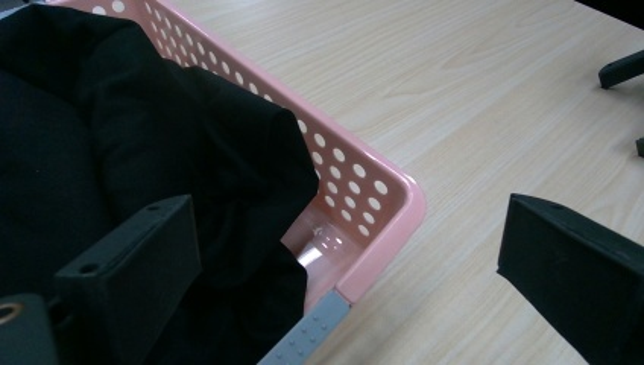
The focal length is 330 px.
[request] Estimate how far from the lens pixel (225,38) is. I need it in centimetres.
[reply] 36.0 cm
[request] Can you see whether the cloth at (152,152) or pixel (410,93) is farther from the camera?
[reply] pixel (410,93)
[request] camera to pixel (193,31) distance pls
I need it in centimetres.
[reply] 22.9 cm
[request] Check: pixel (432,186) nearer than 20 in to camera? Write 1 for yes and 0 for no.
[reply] 1
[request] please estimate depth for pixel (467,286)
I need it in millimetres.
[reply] 216 mm
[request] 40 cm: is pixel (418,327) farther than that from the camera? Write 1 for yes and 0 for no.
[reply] 0
